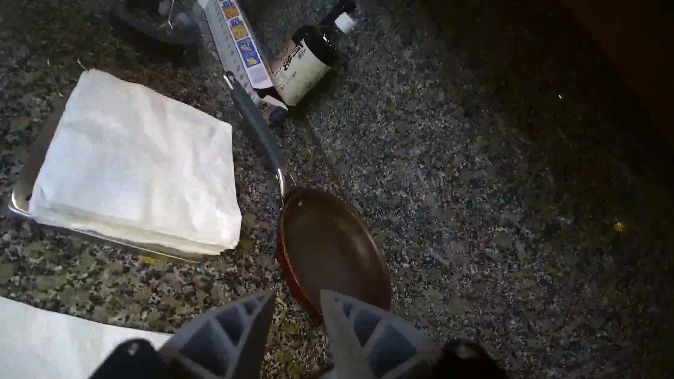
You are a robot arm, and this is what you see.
The white napkin @ <137, 167> is approximately 172 mm in width.
Of the white napkin @ <137, 167> and the long handle, the lower depth value goes to the white napkin.
Measured point to point, the long handle @ <248, 110> and the white napkin @ <137, 167> are 177 mm apart.
